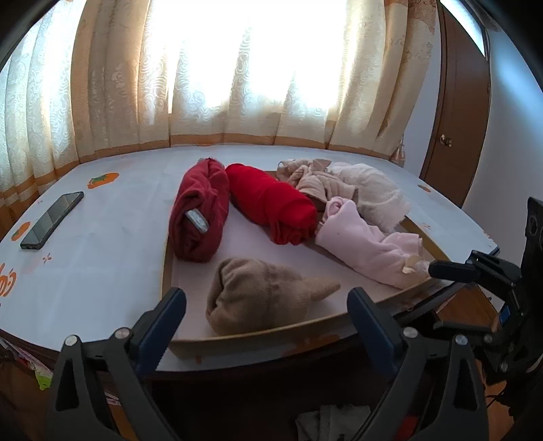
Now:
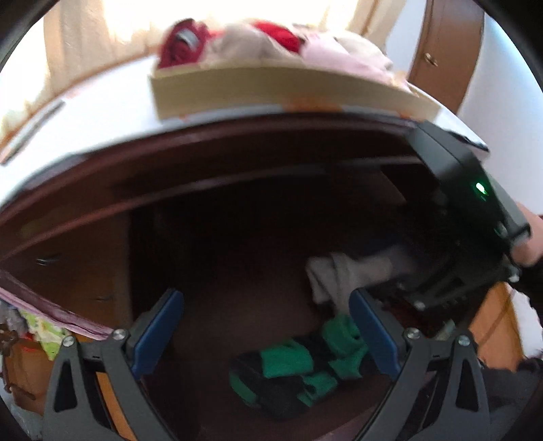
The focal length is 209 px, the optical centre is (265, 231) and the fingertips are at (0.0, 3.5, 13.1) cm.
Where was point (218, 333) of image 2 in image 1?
out of view
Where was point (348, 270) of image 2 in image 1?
[329, 423]
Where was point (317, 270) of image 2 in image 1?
[303, 421]
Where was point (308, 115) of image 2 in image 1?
[308, 352]
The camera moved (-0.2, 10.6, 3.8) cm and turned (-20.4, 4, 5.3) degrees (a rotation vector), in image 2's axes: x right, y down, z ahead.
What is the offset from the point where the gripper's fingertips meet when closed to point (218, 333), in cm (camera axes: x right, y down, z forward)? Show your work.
In image 1: out of view, so can't triangulate
Depth by eye ≈ 17.0 cm
Right of the camera ≈ -4.4 cm
Down from the camera ≈ 9.3 cm
From the fingertips = (right, down, depth) - fingertips = (-4.4, 9.3, 17.0) - (0.0, 3.5, 13.1) = (-4.4, 5.8, 3.9) cm
If I closed now, would that point be between the fingertips? no
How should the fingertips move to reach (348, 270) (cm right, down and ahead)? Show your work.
In image 1: (329, 423)
Lens distortion: too large to triangulate
Depth by eye ≈ 18.1 cm
Right of the camera ≈ 7.7 cm
Down from the camera ≈ 3.6 cm
From the fingertips = (right, down, depth) - fingertips = (7.7, 3.6, 18.1) - (0.0, 3.5, 13.1) = (7.7, 0.1, 5.0) cm
If I closed now, would that point be between the fingertips? no
